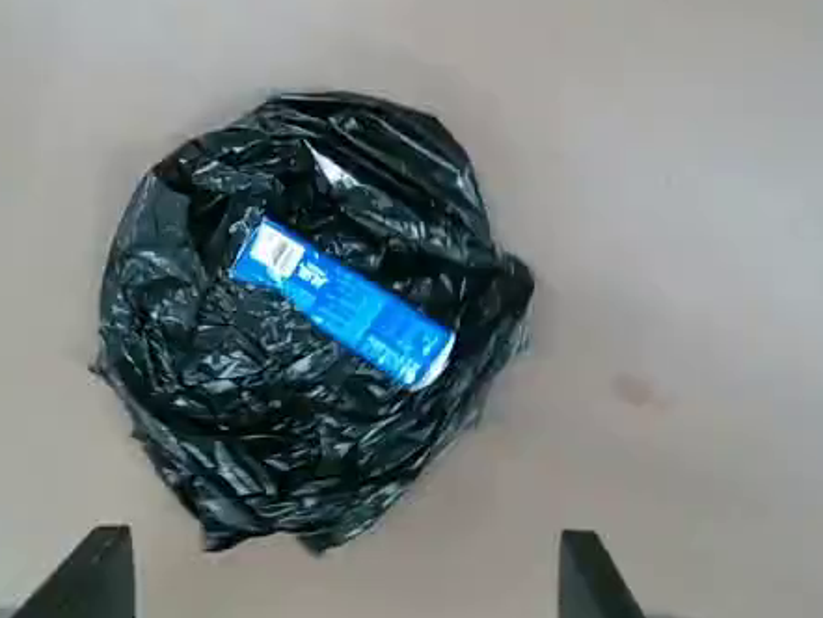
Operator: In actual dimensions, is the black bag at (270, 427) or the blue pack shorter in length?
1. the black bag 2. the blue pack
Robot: 2.
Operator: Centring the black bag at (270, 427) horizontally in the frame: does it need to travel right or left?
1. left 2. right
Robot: 2.
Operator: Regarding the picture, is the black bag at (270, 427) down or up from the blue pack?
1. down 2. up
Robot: 1.
